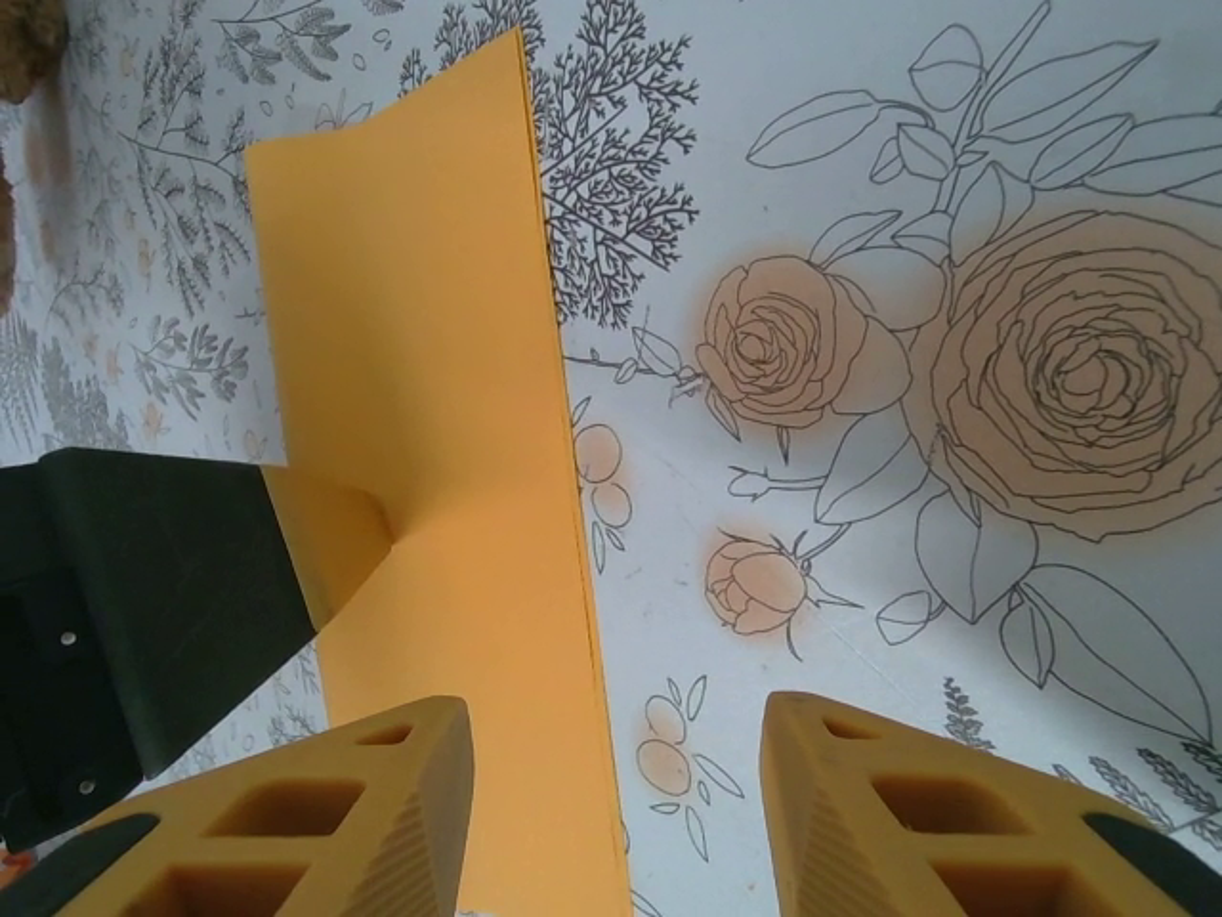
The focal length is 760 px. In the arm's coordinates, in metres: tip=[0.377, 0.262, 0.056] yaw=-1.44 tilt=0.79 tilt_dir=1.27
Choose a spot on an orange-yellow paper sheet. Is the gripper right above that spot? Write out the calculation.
Orange-yellow paper sheet: at (401, 220)
Spot straight below the gripper: (781, 638)
Error right in the picture: about -0.097 m
Error up in the picture: about 0.076 m
Picture right, in the arm's axes = (cos(yaw), sin(yaw)) = (cos(-1.44), sin(-1.44)) = (0.130, -0.991)
Picture up, in the arm's axes = (-sin(yaw), cos(yaw)) = (0.991, 0.130)
Move = error right * picture right + error up * picture up = -0.097 * (0.130, -0.991) + 0.076 * (0.991, 0.130) = (0.063, 0.106) m
Goal = tip + move = (0.377, 0.262) + (0.063, 0.106) = (0.440, 0.368) m
Length of the move = sqrt(0.063^2 + 0.106^2) = 0.123 m
Lined up (within 0.02 m)? 0.123 >= 0.02, so no
